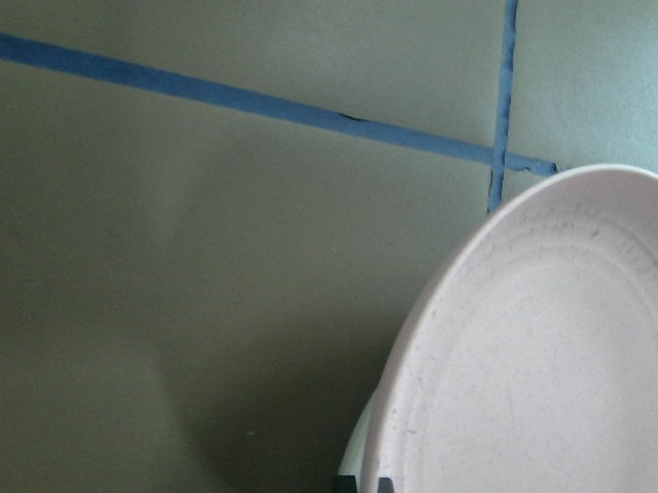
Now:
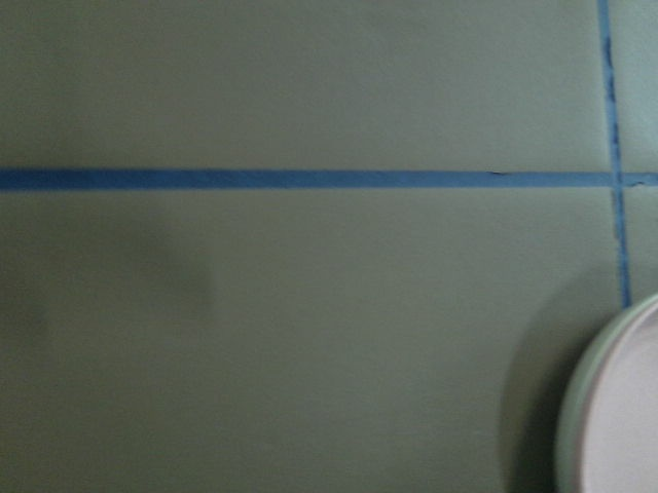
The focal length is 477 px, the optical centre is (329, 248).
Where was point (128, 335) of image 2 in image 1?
out of view
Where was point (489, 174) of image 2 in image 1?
[340, 111]
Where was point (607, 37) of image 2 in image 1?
out of view
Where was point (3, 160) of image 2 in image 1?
out of view
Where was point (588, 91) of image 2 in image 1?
[482, 49]
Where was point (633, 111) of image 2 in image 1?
[532, 87]
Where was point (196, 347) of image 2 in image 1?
out of view
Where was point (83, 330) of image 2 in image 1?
out of view
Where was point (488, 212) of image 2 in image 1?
[330, 157]
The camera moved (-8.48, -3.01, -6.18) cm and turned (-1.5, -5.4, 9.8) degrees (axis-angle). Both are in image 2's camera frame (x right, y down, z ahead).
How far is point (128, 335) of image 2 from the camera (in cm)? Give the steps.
In image 1: out of view, so can't triangulate
Depth ≈ 23.2 cm
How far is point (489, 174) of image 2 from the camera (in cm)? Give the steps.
In image 1: (340, 111)
Lens distortion: small
With the camera's turn undone = (340, 111) rotated by (1.5, 5.4, -9.8) degrees = (360, 93)
Disparity in x = 360 - 489 = -129 px
Pixels from centre = 360 - 329 = 31 px
Depth = (focal length × move right - pixels from centre × move ahead) / disparity = (477 × (-8.48) - 31 × (-6.18)) / (-129) = (-4044.96 - (-191.58)) / (-129) = -3853.38 / (-129) = 29.9 cm
